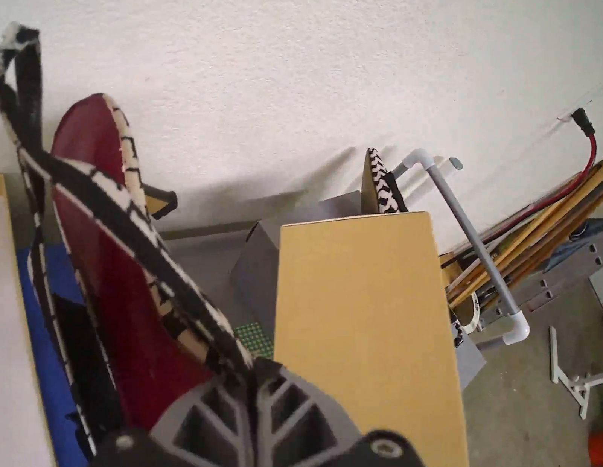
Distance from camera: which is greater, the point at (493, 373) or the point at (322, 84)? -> The point at (493, 373).
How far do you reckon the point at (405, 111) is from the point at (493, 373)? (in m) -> 2.136 metres.
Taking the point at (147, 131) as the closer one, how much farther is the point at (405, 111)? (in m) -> 0.166 metres.
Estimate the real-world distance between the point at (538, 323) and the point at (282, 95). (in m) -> 3.045 metres.
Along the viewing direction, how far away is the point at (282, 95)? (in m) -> 0.360 metres.
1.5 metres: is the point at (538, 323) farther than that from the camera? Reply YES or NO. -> YES.
